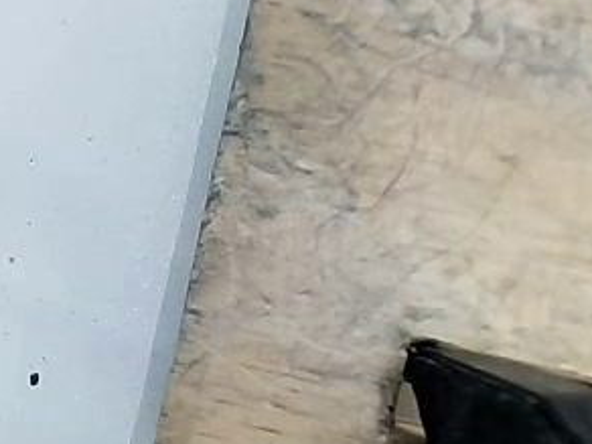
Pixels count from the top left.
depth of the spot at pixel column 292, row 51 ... 116 millimeters
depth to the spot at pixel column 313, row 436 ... 92 millimeters
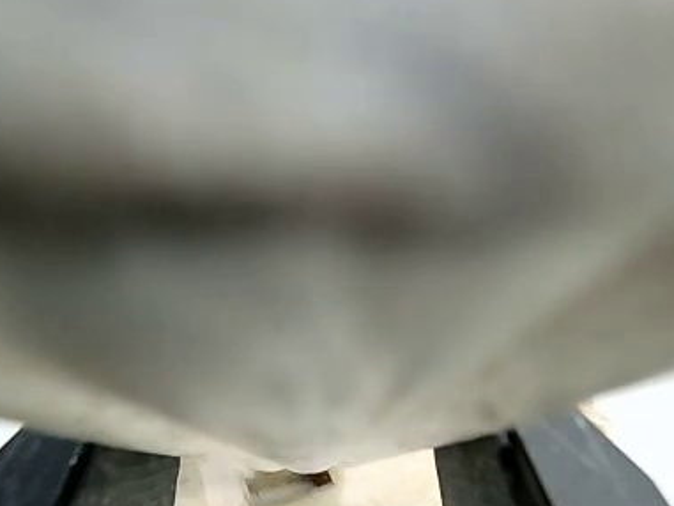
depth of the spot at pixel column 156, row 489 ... 70 millimeters
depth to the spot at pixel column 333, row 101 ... 53 millimeters
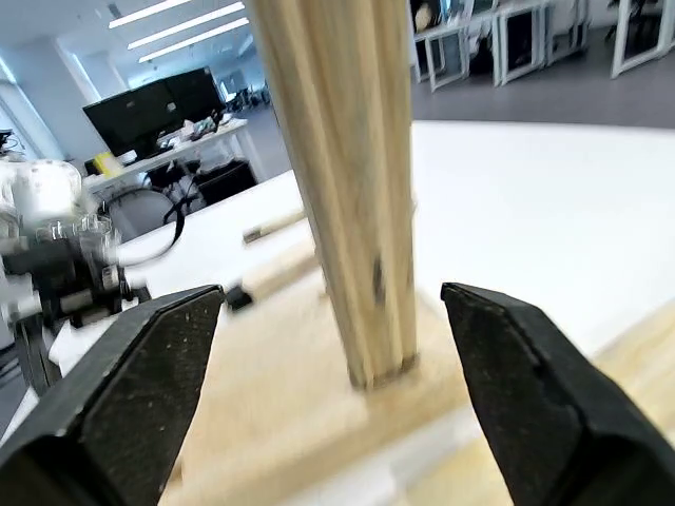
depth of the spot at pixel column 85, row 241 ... 242 millimeters
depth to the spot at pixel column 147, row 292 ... 287 millimeters
